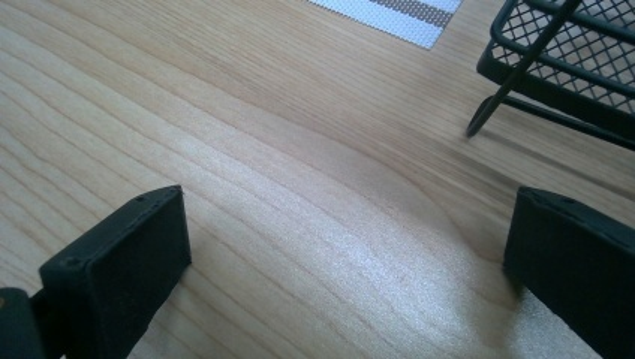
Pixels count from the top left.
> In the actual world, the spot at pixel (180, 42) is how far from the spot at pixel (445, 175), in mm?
119 millimetres.
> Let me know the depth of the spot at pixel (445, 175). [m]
0.109 metres.
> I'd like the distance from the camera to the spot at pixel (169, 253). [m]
0.076 metres.
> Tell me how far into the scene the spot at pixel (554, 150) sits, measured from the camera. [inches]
4.5 inches.
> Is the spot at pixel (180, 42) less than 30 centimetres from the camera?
Yes.
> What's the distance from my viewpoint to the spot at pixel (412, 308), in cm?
9.1 centimetres.
